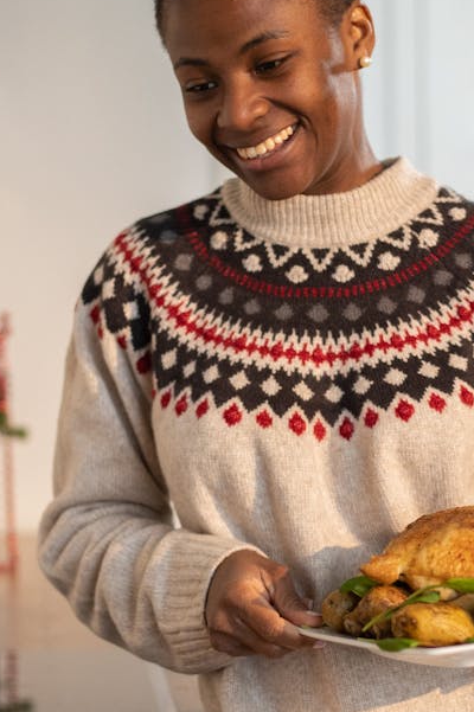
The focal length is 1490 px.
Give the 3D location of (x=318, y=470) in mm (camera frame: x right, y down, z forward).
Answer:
(59, 83, 1073)

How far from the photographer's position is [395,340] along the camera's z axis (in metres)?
1.10

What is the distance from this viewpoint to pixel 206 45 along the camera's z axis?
1.06 metres

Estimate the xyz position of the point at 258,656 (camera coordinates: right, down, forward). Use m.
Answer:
(0.02, 0.22, 1.08)

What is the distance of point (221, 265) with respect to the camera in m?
1.16

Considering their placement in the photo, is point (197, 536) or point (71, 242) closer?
point (197, 536)

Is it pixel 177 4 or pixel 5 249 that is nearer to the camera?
pixel 177 4

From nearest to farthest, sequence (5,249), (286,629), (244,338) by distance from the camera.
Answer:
(286,629) < (244,338) < (5,249)

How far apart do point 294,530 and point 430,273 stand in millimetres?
222

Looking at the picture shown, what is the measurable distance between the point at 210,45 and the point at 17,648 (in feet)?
2.71

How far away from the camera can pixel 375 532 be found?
3.56 ft

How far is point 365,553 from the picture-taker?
108 centimetres

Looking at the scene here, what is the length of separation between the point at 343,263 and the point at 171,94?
1719mm

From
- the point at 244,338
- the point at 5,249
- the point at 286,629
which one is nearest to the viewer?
the point at 286,629

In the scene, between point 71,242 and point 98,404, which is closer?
point 98,404

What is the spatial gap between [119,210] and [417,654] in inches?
79.2

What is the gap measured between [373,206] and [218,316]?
150 mm

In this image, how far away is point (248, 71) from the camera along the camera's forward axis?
106 cm

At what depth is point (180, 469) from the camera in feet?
3.59

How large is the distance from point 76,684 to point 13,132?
1.59m

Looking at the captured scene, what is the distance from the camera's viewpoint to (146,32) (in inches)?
110

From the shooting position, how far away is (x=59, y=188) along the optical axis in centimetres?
278

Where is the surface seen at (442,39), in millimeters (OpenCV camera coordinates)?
(437, -673, 3180)
